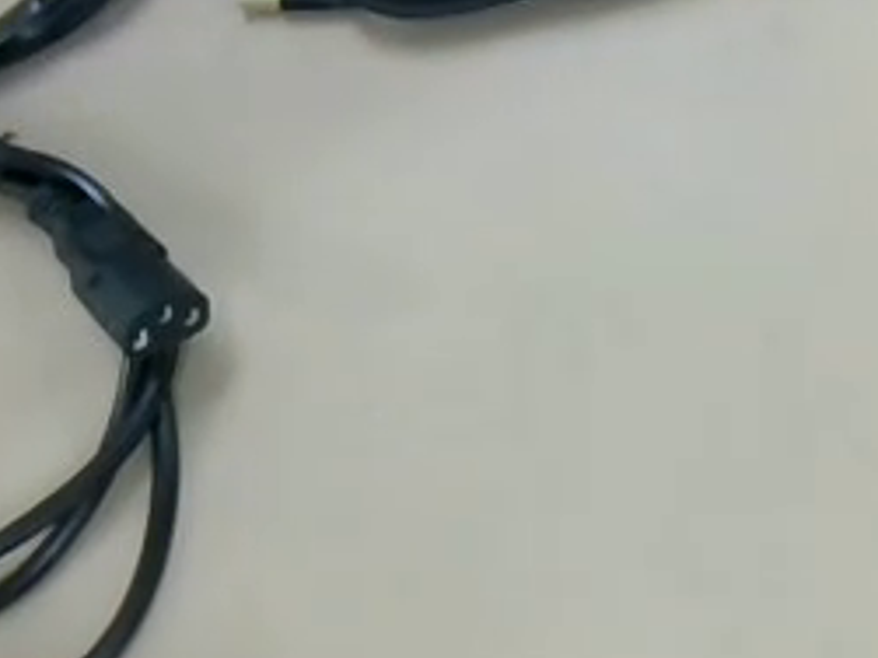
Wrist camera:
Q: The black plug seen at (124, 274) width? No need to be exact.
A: ~23 millimeters
